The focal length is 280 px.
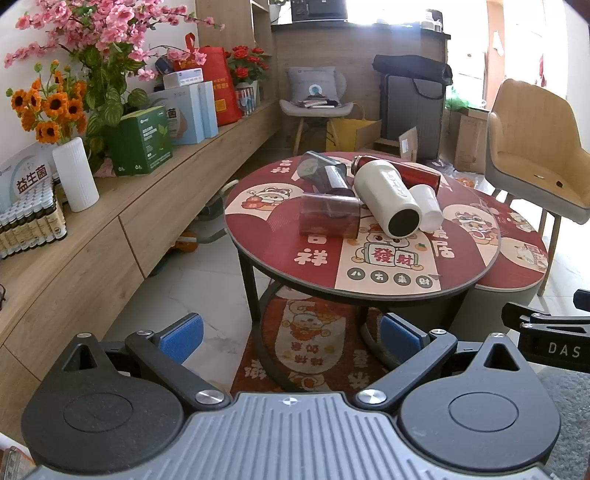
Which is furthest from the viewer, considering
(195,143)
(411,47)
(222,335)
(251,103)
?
(411,47)

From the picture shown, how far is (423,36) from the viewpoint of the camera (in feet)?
4.535

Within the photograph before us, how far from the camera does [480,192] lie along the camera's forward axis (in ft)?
2.278

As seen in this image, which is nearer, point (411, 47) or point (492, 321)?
point (492, 321)

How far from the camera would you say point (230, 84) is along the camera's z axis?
1112 mm

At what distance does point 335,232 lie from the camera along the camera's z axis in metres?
0.414

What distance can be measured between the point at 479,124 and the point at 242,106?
166.5cm

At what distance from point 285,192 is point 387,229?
247 mm

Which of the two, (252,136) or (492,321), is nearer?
(492,321)

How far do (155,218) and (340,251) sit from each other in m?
0.600

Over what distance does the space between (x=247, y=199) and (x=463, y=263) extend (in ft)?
1.379

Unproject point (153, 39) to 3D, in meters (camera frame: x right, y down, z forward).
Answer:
(-0.665, -1.013, 0.909)

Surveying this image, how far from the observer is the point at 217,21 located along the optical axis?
4.054 feet

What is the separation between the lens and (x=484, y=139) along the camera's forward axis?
61.83 inches

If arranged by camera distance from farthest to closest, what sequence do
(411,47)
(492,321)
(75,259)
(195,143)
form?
(411,47) → (195,143) → (75,259) → (492,321)

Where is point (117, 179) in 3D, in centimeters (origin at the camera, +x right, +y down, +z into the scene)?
(-55.7, -22.4, 73.6)

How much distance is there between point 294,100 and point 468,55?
319.1cm

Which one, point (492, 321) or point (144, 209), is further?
point (144, 209)

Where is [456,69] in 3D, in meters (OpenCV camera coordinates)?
(2.338, -2.545, 2.744)

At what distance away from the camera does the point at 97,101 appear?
64.2cm

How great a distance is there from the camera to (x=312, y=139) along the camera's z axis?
193.0cm

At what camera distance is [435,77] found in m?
1.404

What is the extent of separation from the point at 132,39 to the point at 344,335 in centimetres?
98.1
